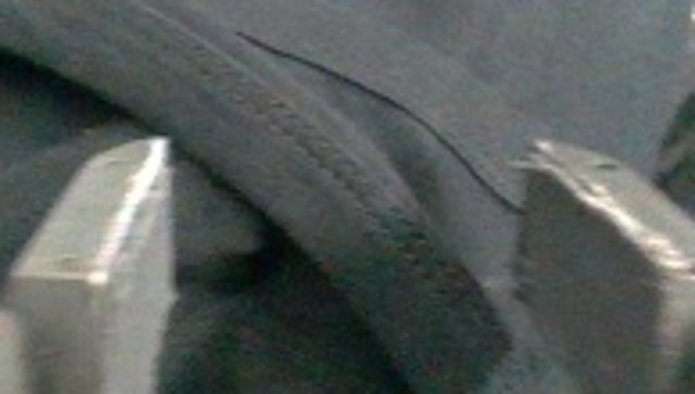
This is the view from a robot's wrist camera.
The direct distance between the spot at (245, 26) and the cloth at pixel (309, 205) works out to 0.041 m.
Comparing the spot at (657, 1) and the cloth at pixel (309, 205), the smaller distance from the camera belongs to the cloth at pixel (309, 205).
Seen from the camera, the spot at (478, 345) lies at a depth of 0.132 m.
